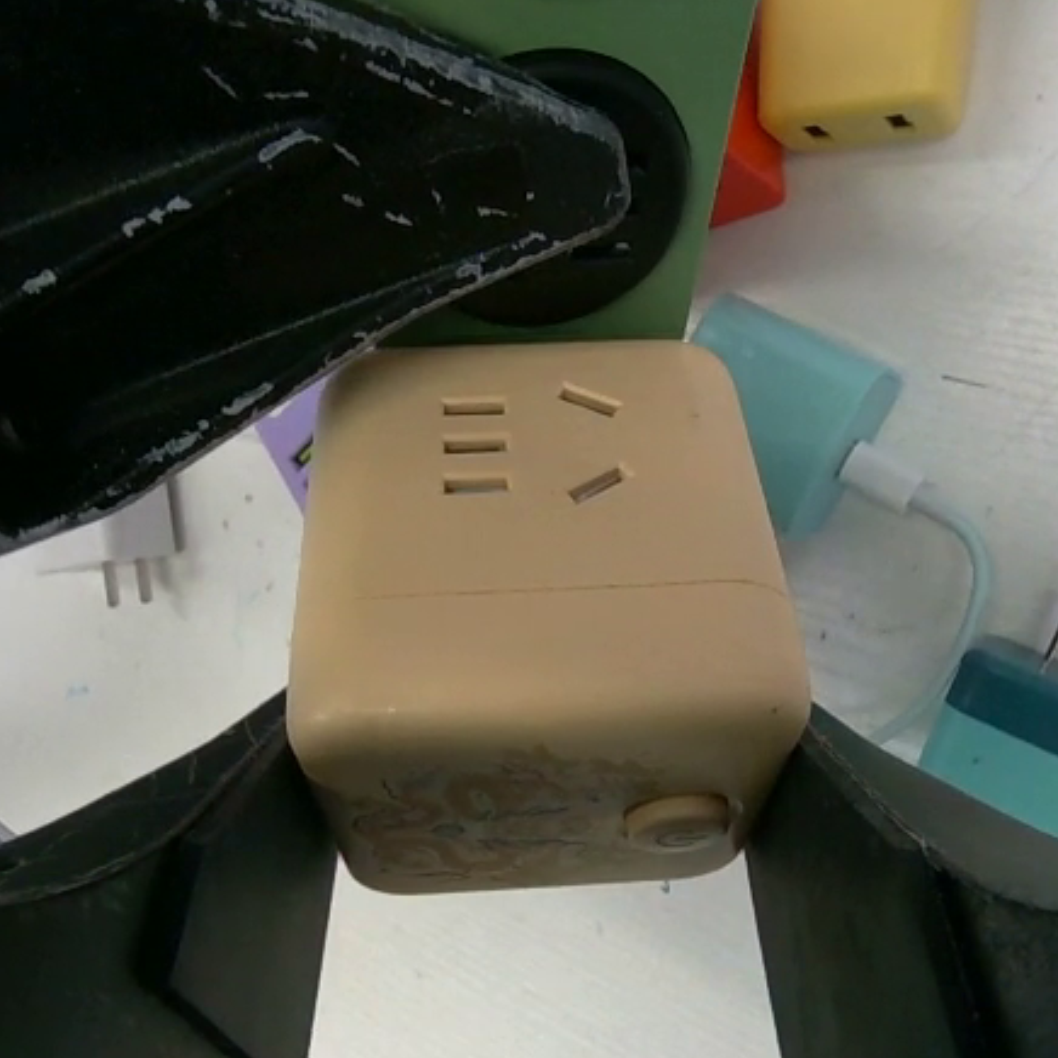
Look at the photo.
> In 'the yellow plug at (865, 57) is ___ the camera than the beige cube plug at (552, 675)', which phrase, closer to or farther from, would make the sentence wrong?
closer to
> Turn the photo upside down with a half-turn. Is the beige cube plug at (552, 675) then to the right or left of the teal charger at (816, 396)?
right
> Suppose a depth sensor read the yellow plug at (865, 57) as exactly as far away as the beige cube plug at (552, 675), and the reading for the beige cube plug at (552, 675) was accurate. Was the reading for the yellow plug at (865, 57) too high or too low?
too low
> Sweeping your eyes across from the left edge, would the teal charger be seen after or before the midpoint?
after
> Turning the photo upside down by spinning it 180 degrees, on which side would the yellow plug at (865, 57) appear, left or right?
left
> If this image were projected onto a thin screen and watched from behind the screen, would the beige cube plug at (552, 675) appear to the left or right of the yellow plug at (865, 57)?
right
